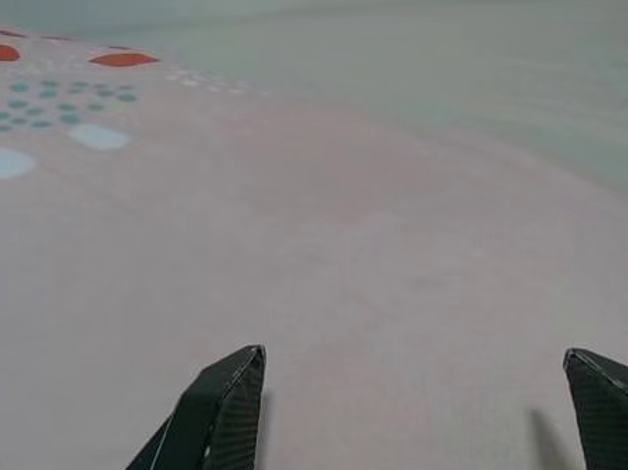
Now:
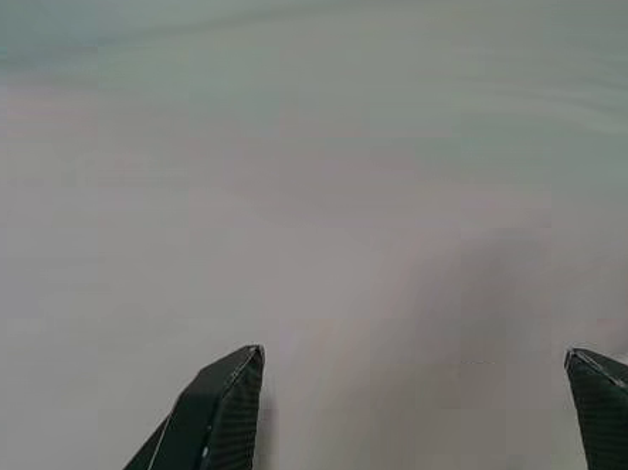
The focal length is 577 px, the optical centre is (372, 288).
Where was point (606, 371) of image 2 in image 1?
on the gripper
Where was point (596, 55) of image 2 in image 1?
out of view
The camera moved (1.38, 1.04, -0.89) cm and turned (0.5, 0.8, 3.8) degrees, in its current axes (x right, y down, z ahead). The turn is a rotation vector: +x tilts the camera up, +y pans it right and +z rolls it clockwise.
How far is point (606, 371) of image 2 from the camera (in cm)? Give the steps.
Match in image 1: it moves with the camera, so can't triangulate
Estimated depth ≈ 9.8 cm
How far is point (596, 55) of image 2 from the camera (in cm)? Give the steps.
Match in image 1: out of view, so can't triangulate
Estimated depth ≈ 79.8 cm
